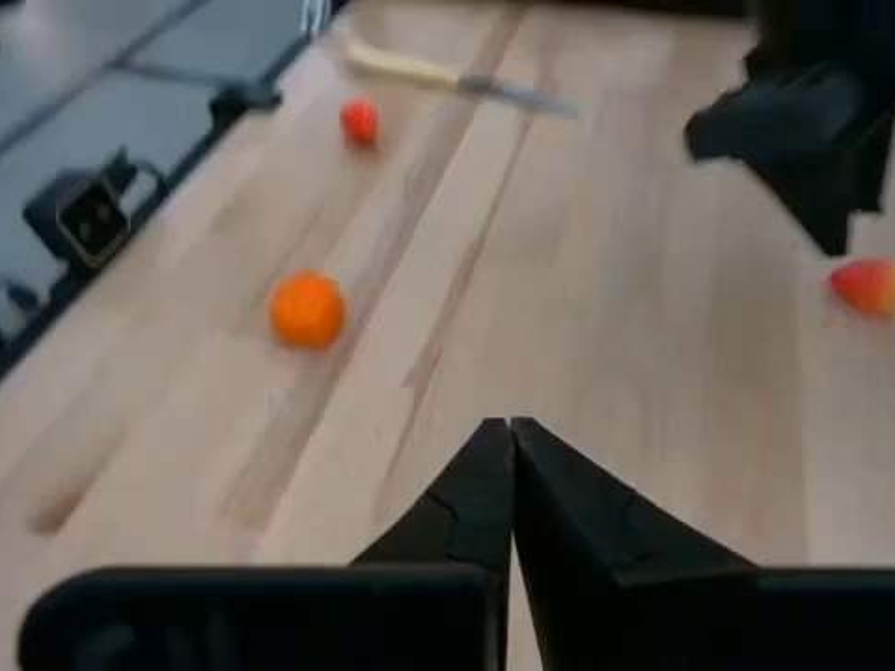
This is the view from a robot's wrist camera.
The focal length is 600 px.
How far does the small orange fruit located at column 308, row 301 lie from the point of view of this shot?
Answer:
12.8in.
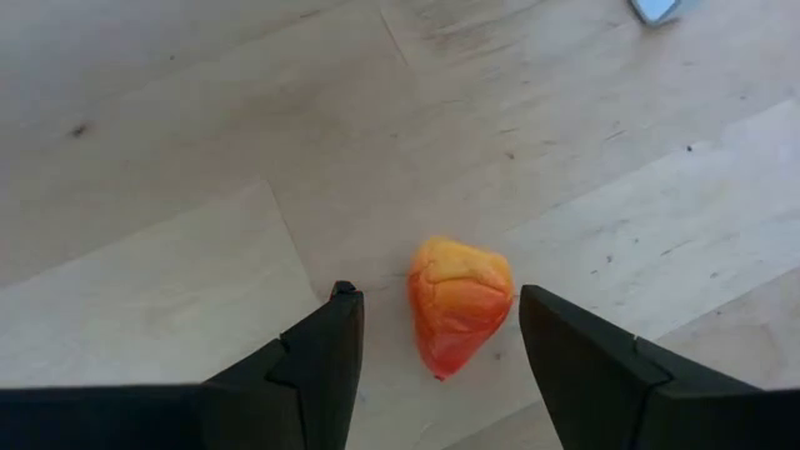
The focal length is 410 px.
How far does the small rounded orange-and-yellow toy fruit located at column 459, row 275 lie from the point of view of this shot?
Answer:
4.1in.
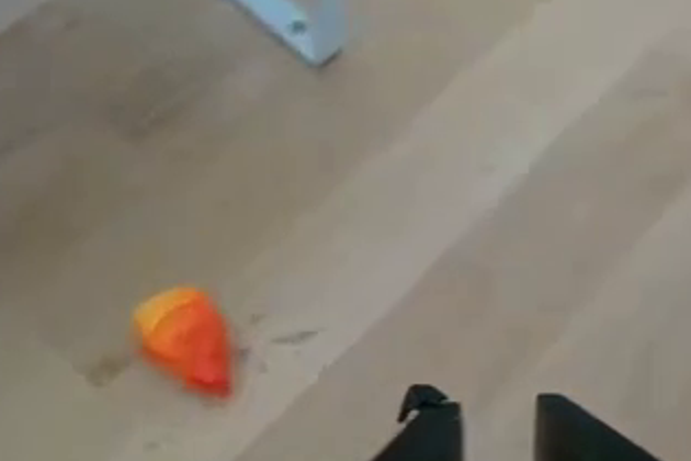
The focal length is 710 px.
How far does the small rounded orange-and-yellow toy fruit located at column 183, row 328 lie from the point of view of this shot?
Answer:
8.2in.
